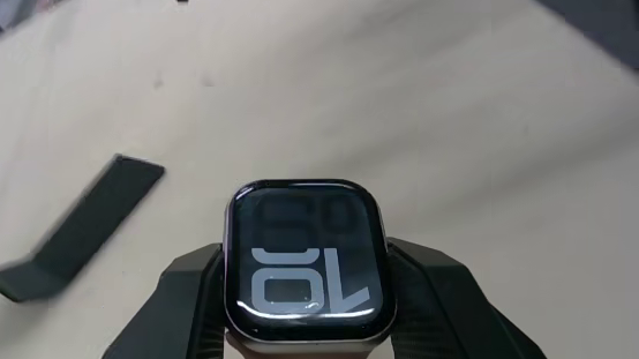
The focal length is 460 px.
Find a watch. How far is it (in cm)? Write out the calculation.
Position in the image: (309, 301)
Edge pixels: (230, 336), (386, 336)
Size in the image = 386 - 230 = 156 px
Physical size ≈ 2.9 cm
Depth = focal length × physical size / size in the image = 460 × 2.9 / 156 = 8.6 cm
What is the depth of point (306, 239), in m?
0.093
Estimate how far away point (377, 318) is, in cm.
8.2
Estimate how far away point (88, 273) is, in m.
0.285
